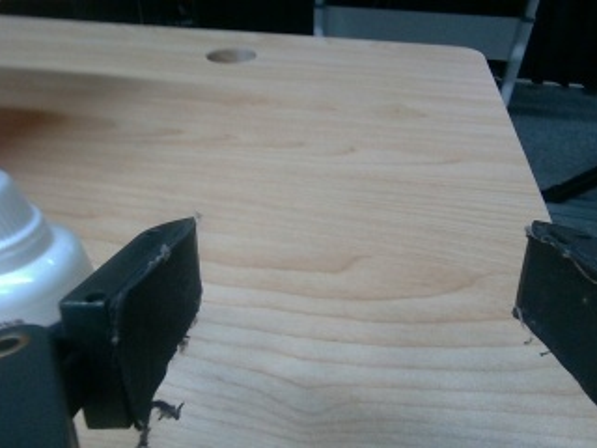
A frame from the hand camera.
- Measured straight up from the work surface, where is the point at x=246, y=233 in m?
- Relative to the work surface, the height of the point at x=246, y=233 is 0.000 meters.
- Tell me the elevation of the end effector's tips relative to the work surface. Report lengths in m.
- The tool tip's height over the work surface is 0.053 meters.
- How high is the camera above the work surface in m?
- The camera is 0.129 meters above the work surface.
